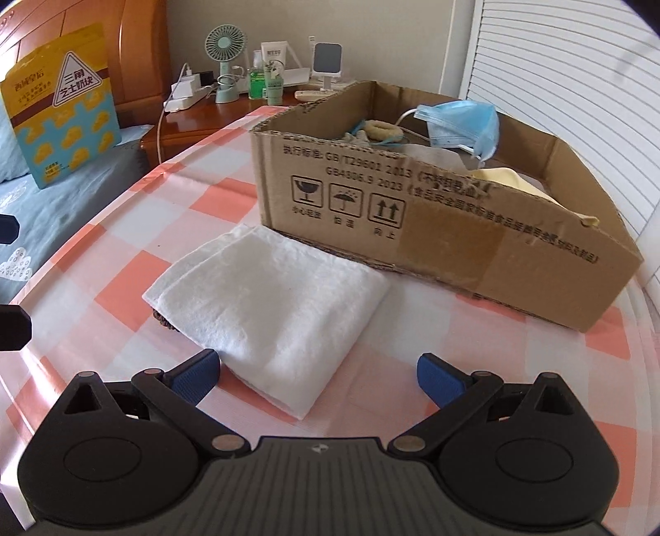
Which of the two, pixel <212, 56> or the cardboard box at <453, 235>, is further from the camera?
Pixel <212, 56>.

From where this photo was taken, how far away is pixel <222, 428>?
About 6.1 centimeters.

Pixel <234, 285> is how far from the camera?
About 16.0 centimeters.

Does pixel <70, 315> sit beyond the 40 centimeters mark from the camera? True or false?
False.

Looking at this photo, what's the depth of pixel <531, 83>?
About 42.8 centimeters.

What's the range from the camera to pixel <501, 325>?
About 17.0 centimeters.

